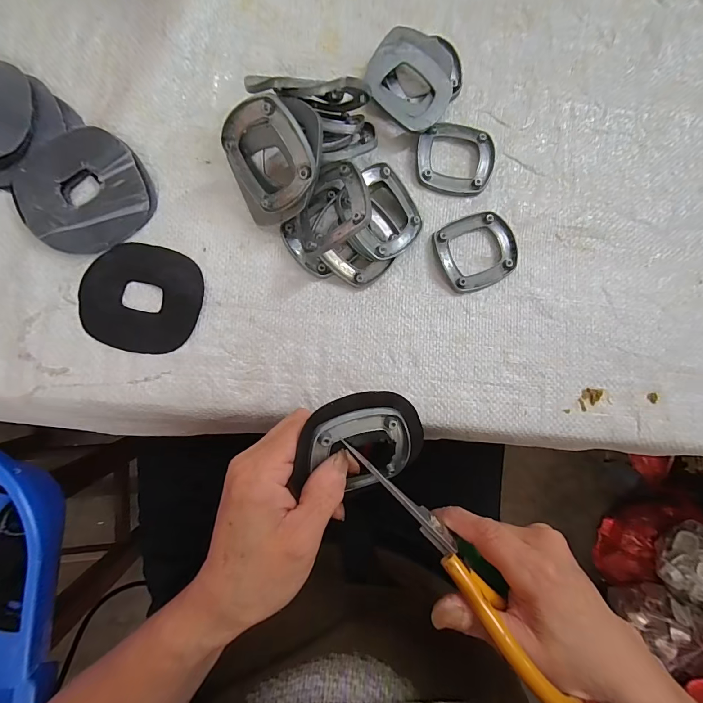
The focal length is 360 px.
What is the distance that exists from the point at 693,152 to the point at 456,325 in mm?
260

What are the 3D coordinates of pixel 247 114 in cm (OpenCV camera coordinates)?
(-6.3, -14.5, 21.8)

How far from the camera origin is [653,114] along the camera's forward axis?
0.303m

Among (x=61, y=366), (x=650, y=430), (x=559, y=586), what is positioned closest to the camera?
(x=559, y=586)

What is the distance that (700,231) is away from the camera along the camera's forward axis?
0.968 ft

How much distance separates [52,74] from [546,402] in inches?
17.55

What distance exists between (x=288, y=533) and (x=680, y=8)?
0.518 meters

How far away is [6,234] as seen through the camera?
25.2 centimetres

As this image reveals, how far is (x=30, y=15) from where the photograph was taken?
0.877 ft

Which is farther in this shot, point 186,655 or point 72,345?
point 72,345

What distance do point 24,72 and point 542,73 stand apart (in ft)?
1.319

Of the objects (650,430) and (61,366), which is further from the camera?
(650,430)

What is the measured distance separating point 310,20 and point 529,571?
0.417 metres

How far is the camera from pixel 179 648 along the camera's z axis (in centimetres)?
17.9

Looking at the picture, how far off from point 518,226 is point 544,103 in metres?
0.110

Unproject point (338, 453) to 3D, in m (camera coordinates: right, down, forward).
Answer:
(-0.007, 0.058, 0.203)

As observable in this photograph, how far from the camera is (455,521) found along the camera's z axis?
0.723ft

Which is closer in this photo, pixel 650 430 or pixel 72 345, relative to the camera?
pixel 72 345

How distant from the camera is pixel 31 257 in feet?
0.823

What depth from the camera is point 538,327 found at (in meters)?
0.280

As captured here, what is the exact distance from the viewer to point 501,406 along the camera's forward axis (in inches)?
10.72

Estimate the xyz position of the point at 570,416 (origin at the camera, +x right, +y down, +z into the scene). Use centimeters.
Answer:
(16.9, 5.0, 27.5)

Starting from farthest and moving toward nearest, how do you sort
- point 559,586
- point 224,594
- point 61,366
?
point 61,366 > point 559,586 > point 224,594
